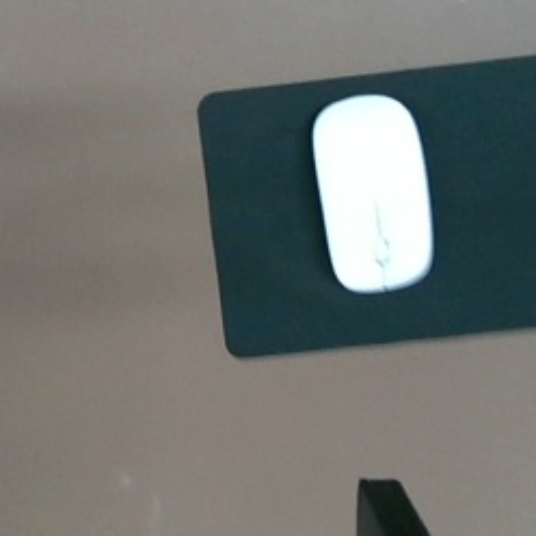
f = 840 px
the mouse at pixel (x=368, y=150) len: 11.6 centimetres
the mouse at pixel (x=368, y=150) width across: 6.0 centimetres
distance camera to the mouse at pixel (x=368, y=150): 46.5 centimetres
